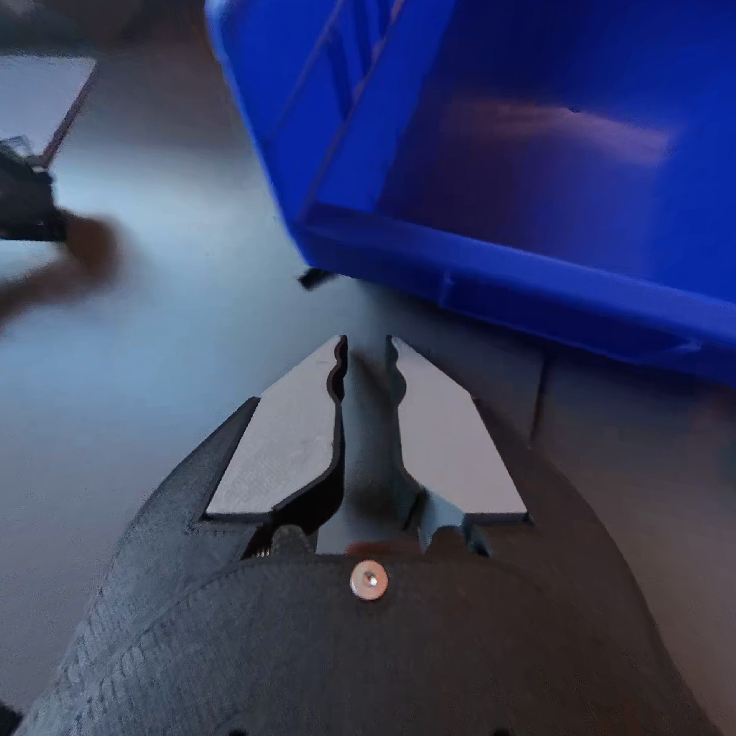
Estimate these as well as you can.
What distance is the point at <327, 395> from the camera at? (in centimeters) Digits only. Answer: 9.6
Let me check the distance from the point at <624, 35> to the point at <116, 255>. (in centimeters) Digits only. Answer: 33.5
As seen in the photo, which lies farther from the camera: the point at <438, 450> or the point at <58, 326>? Answer: point at <58, 326>
Is the point at <701, 444> less than 5.2 centimeters from the camera? Answer: No
The point at <58, 326> is how far from the point at <701, 444>? (in centimeters) Digits only. Answer: 33.1
What's the camera's distance to the point at <116, 255>? (in centimeters) Digits only. Answer: 19.0
